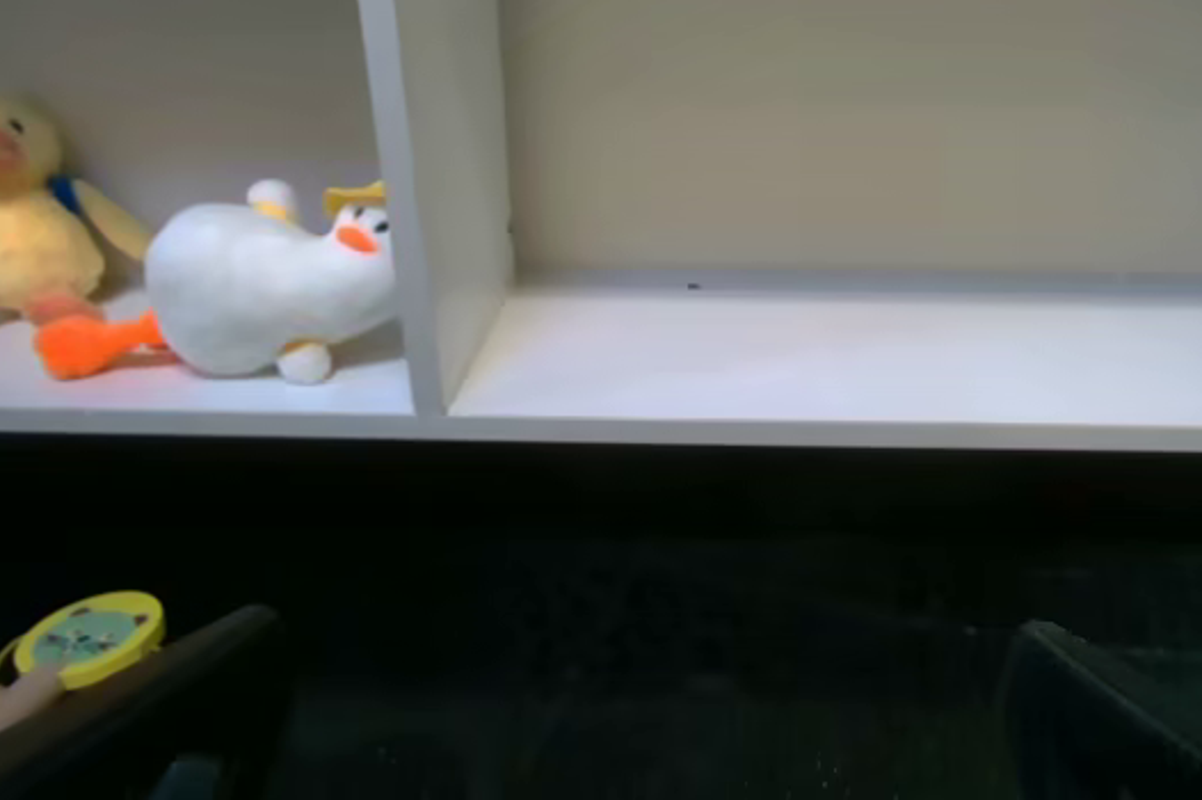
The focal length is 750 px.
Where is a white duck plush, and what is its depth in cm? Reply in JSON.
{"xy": [268, 293], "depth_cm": 30.0}
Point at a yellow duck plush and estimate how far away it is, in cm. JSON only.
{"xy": [23, 254], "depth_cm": 36.0}
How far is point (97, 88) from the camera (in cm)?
40.0
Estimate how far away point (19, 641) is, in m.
0.290
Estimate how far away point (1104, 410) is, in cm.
32.4
